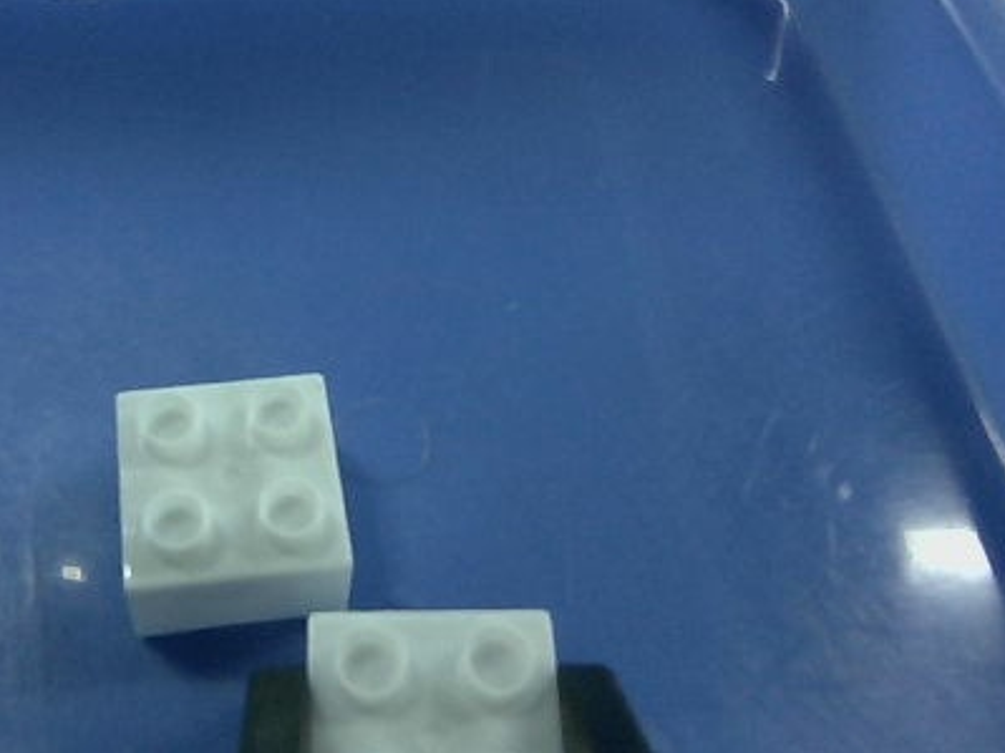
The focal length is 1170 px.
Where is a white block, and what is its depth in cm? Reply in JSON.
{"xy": [235, 537], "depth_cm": 16.7}
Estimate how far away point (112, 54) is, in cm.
24.8
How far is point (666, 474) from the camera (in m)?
0.20
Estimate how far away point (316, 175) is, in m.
0.23
